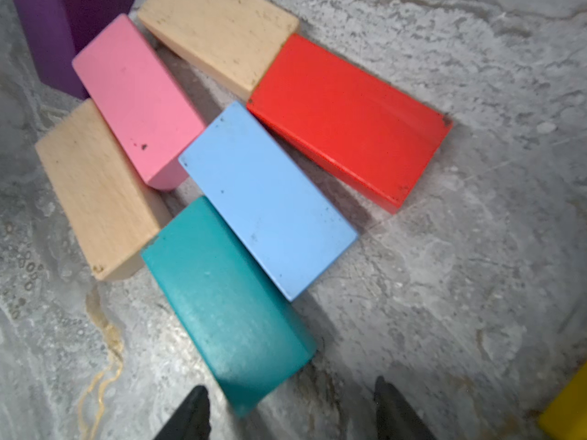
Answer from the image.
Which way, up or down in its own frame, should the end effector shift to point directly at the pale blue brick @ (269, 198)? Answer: It's up in the gripper's frame.
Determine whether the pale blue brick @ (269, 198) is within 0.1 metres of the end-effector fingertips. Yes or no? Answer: Yes
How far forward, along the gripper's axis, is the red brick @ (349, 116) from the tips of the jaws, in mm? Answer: Close to 39 millimetres.
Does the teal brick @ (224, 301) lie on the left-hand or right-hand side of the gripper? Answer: Going by the photo, left.
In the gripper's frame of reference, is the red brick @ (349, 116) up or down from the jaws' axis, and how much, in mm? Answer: For the arm to point straight at the red brick @ (349, 116), its up/down shift in the end effector's frame is 74 millimetres up.
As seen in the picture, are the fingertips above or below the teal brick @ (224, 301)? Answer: In the picture, the fingertips are below the teal brick @ (224, 301).
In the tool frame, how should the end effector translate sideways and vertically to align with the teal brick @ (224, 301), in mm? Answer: Shift 22 millimetres to the left and 27 millimetres up.
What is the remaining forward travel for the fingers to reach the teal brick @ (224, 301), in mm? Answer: That'd be 12 millimetres.
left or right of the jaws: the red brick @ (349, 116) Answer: Right, as far as I can tell.
